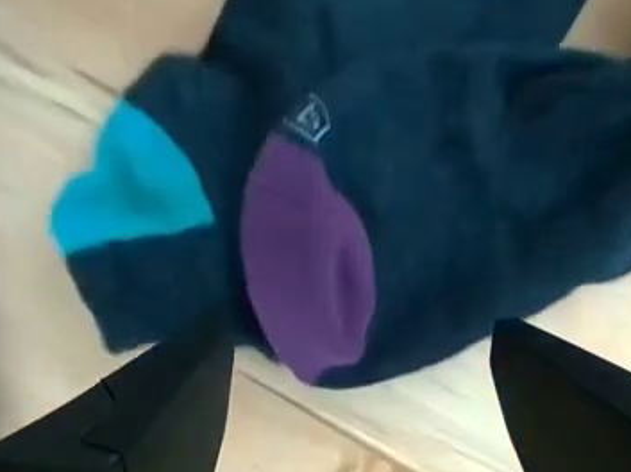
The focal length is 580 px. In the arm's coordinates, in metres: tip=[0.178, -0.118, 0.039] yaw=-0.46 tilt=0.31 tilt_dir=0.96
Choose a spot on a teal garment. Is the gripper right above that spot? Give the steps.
Teal garment: at (136, 199)
Going straight down, the gripper lands at: (353, 316)
Gap right in the image ≈ -0.051 m
Gap up in the image ≈ 0.027 m
Image right, in the arm's axes = (cos(yaw), sin(yaw)) = (cos(-0.46), sin(-0.46)) = (0.896, -0.444)
Image up, in the arm's axes = (-sin(yaw), cos(yaw)) = (0.444, 0.896)
Move = gap right × image right + gap up × image up = -0.051 × (0.896, -0.444) + 0.027 × (0.444, 0.896) = (-0.034, 0.047) m
Goal = tip + move = (0.178, -0.118) + (-0.034, 0.047) = (0.144, -0.071) m
Distance to move = √((-0.034)² + 0.047²) = 0.058 m
Lined up (within 0.02 m)? 0.058 ≥ 0.02, so no
